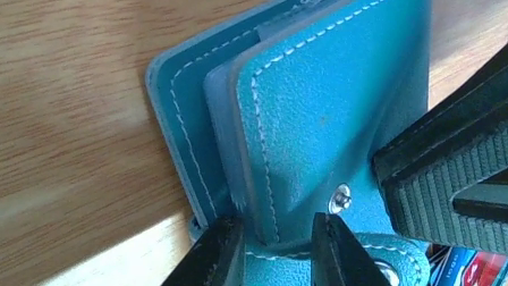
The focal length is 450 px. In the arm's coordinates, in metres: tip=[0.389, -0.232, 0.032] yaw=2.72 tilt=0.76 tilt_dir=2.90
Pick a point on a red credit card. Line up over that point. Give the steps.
Red credit card: at (484, 268)
Spot straight below the gripper: (276, 236)
Error right in the picture ≈ 0.166 m
Error up in the picture ≈ -0.114 m
Picture right, in the arm's axes = (cos(yaw), sin(yaw)) = (cos(2.72), sin(2.72)) = (-0.912, 0.409)
Picture up, in the arm's axes = (-sin(yaw), cos(yaw)) = (-0.409, -0.912)
Move = error right × picture right + error up × picture up = 0.166 × (-0.912, 0.409) + (-0.114) × (-0.409, -0.912) = (-0.105, 0.172) m
Goal = tip + move = (0.389, -0.232) + (-0.105, 0.172) = (0.284, -0.060) m
Length of the move = √((-0.105)² + 0.172²) = 0.202 m
Lined up before moving (within 0.02 m)? 0.202 ≥ 0.02, so no
